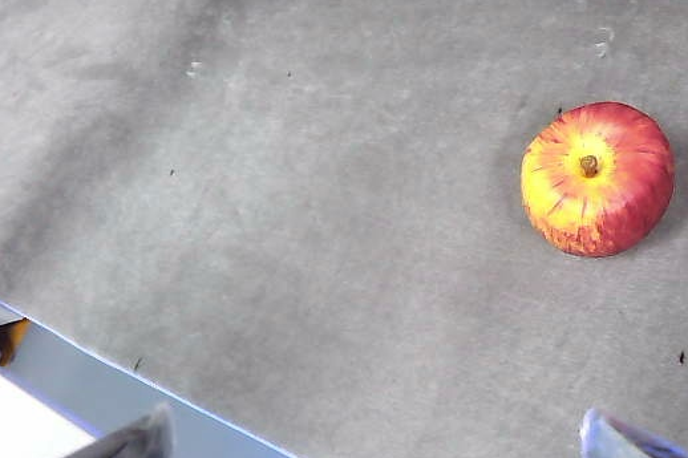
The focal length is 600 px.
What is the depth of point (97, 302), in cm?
46.6
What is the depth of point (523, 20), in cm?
39.9
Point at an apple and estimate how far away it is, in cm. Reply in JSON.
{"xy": [598, 170], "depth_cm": 28.0}
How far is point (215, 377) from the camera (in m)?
0.399
